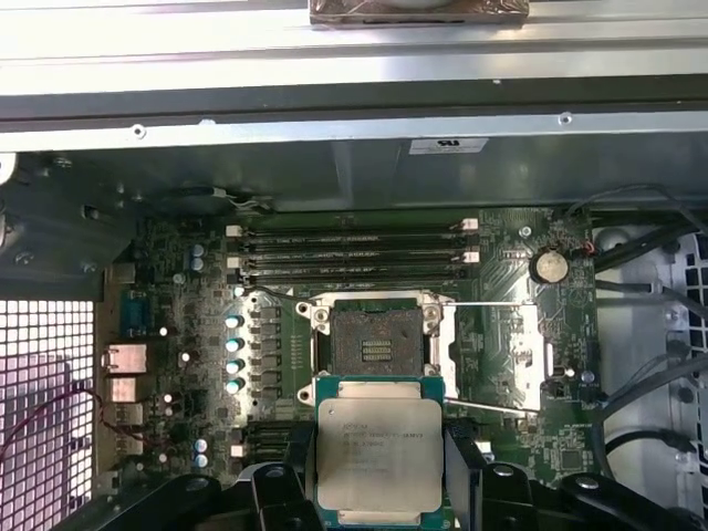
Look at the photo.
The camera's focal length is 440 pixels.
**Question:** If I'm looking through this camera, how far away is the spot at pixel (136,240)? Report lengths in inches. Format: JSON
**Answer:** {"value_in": 11.4}

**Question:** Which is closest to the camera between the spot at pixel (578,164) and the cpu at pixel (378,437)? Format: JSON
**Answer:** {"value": "cpu at pixel (378,437)"}

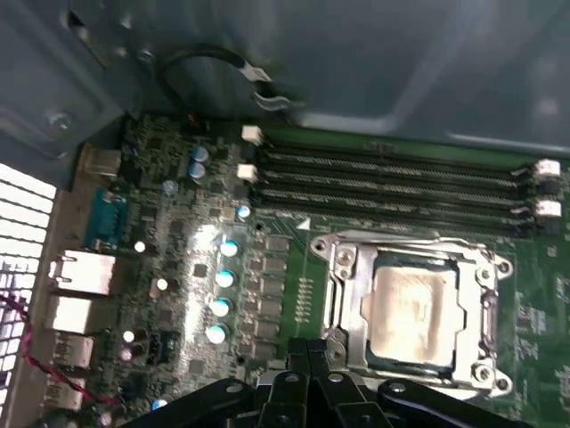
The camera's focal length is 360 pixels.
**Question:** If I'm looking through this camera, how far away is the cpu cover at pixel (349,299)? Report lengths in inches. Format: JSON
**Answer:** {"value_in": 6.7}

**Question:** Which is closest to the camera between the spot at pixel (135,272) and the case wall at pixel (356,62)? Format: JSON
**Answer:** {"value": "case wall at pixel (356,62)"}

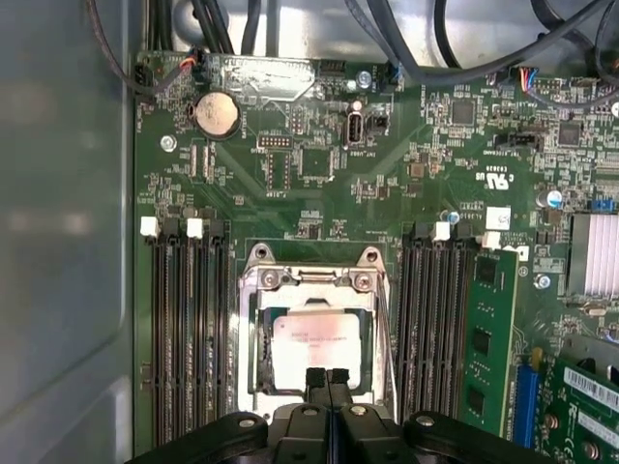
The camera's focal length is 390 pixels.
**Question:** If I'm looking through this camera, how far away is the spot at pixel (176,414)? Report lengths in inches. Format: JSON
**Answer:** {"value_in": 7.6}

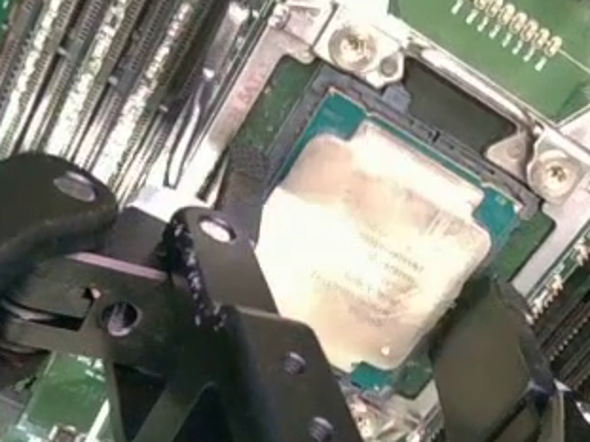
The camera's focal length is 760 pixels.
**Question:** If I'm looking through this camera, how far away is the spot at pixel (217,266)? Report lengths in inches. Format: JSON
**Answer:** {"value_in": 4.1}

